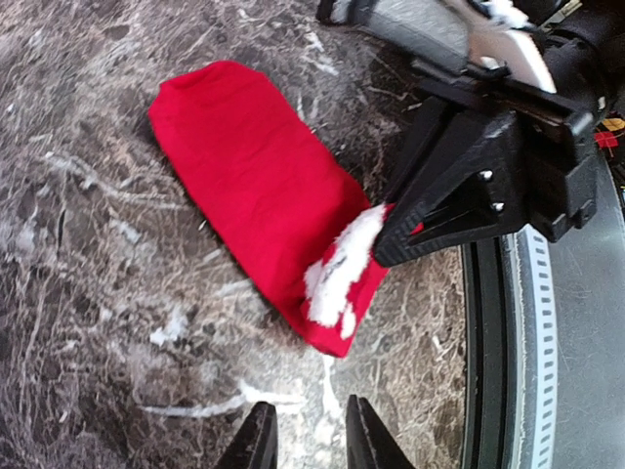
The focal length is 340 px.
Query: What lateral and vertical jog brings the TCP onto the line toward the bright red fabric sock? A rough figure will do.
Result: 18 millimetres to the left and 39 millimetres up.
Query: tcp to the bright red fabric sock along the approach axis, how far
A rough figure will do.
Result: Approximately 93 millimetres.
